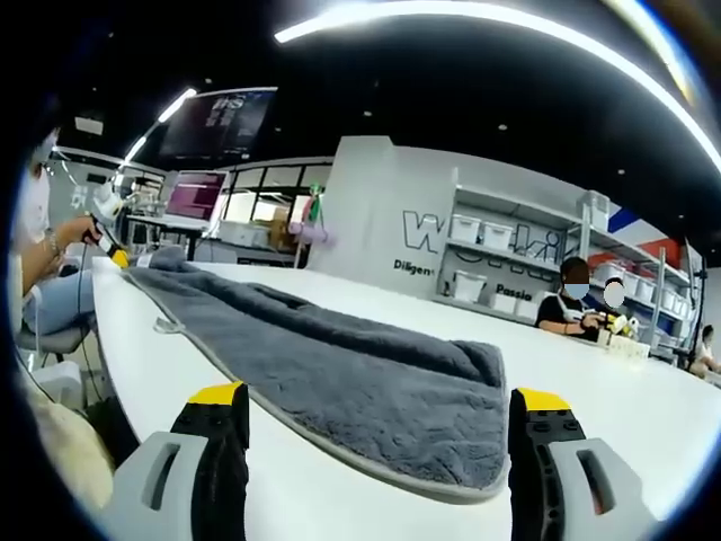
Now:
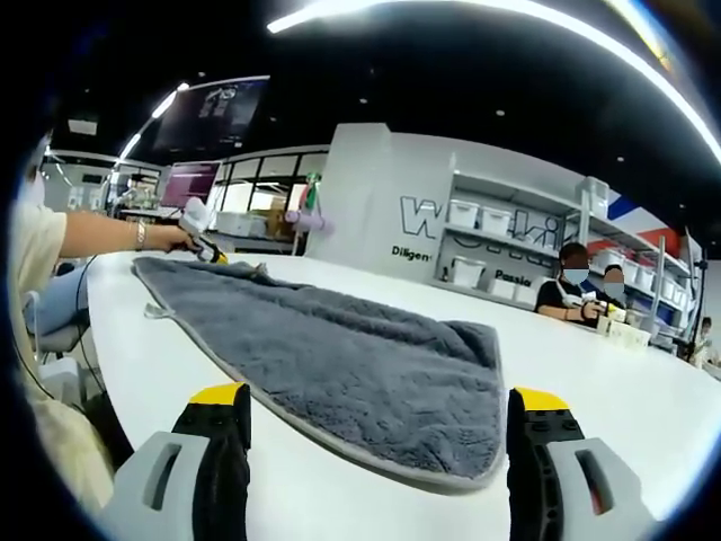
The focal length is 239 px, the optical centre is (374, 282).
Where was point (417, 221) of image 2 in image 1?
[419, 235]
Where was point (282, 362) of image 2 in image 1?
[297, 381]
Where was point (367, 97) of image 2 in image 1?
[371, 110]
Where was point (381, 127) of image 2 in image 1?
[384, 140]
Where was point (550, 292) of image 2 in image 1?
[551, 307]
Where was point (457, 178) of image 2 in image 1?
[460, 193]
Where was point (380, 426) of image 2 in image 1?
[395, 443]
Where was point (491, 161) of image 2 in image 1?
[493, 176]
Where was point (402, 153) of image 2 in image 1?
[405, 167]
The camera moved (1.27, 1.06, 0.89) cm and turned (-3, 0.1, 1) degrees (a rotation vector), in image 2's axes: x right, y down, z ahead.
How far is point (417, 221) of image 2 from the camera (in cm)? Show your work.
Match in image 1: (419, 235)
Lens distortion: small
With the camera's turn undone = (419, 235) rotated by (3, -0.1, -1) degrees = (418, 221)
Shift in x = 418 − 417 = 1 px, too small to triangulate
Estimated depth ≈ 282.6 cm
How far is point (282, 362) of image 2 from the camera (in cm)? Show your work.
Match in image 1: (297, 381)
Lens distortion: too large to triangulate
Estimated depth ≈ 19.3 cm
